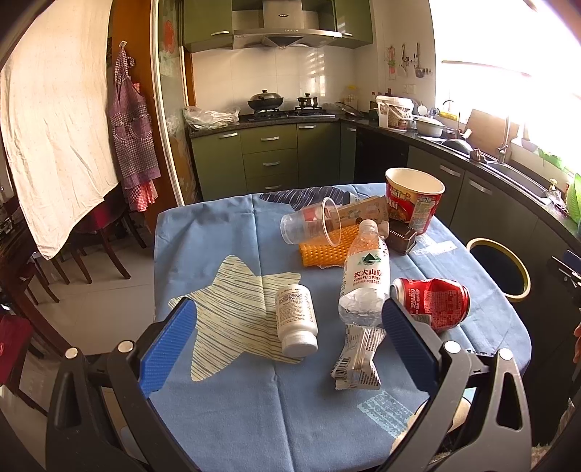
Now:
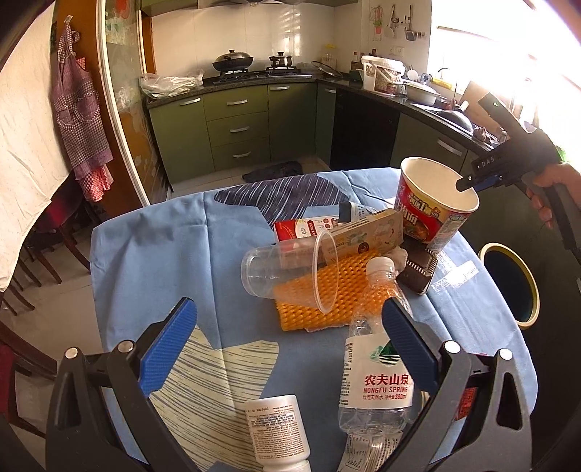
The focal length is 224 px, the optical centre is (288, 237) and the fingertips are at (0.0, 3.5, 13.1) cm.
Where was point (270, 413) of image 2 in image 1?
[292, 291]
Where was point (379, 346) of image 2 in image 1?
[363, 257]
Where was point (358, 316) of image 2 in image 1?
[351, 248]
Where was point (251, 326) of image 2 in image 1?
[283, 265]
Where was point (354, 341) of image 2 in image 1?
[348, 259]
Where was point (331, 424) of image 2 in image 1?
[335, 324]
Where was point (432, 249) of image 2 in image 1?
[412, 227]
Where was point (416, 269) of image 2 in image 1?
[398, 236]
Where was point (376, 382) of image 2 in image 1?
[361, 274]
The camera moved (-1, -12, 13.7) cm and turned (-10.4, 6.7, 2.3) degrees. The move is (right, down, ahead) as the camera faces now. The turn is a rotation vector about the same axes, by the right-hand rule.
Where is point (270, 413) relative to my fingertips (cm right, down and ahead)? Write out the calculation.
Match in image 1: (292, 291)
Lens distortion: too large to triangulate
Estimated depth: about 13.5 cm
Right of the camera: about -1.4 cm
Down from the camera: about 13.7 cm
Offset = (right, down, depth) - fingertips = (-1.4, 13.7, 13.5) - (0.0, 3.5, 13.1) = (-1.4, 10.2, 0.4) cm
Between the fingers? no
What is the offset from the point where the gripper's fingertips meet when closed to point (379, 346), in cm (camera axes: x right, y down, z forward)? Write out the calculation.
Match in image 1: (363, 257)
Lens distortion: too large to triangulate
Estimated depth: about 15.8 cm
Right of the camera: about 7.5 cm
Down from the camera: about 9.0 cm
Offset = (right, down, depth) - fingertips = (7.5, 9.0, 15.8) - (0.0, 3.5, 13.1) = (7.5, 5.5, 2.7) cm
Between the fingers? no
